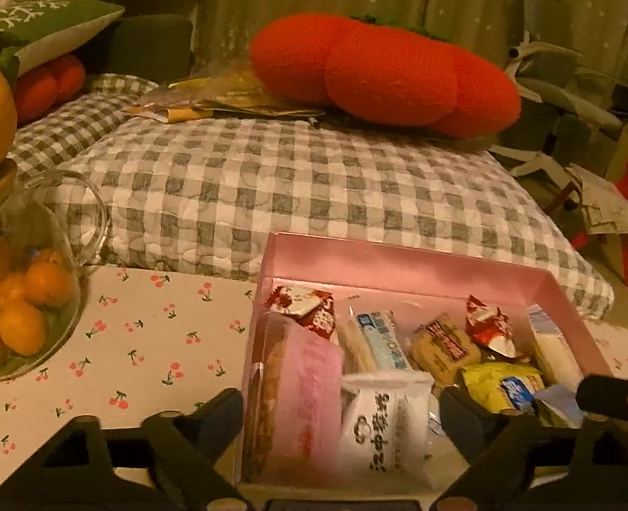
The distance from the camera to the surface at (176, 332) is 26.5 centimetres.
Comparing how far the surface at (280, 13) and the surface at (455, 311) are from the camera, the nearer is the surface at (455, 311).
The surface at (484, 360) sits 23.5 centimetres from the camera.
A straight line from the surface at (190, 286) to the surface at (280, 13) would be 179.4 centimetres long.
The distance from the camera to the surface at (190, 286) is 30.2 centimetres.
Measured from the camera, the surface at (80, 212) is 29.1 centimetres away.
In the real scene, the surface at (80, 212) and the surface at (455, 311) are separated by 33.2 centimetres, point to point.
